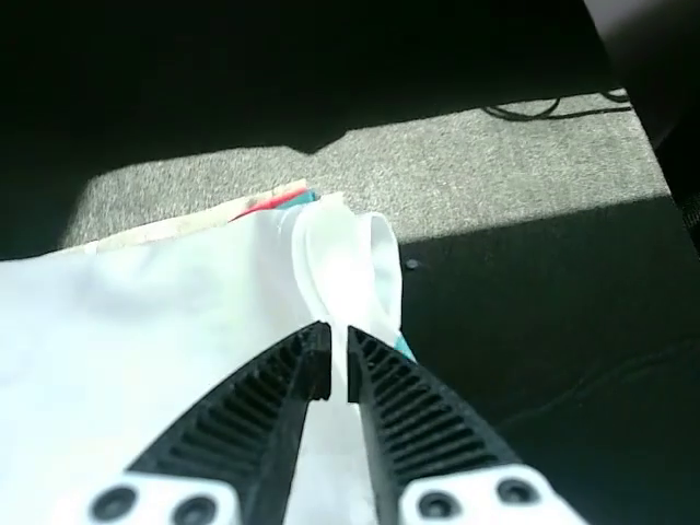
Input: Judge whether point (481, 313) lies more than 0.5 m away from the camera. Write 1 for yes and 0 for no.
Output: 0
